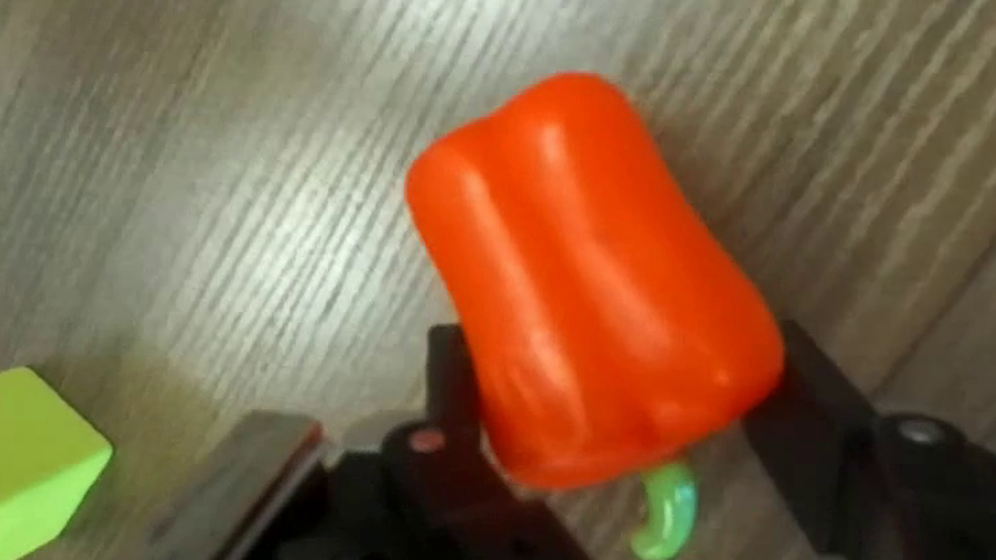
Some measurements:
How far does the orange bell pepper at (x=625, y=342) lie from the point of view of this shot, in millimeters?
The depth is 143 mm.

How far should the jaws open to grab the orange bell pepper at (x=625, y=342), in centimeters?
About 4.0 cm, judging by the image.

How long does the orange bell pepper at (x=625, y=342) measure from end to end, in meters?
About 0.057 m.

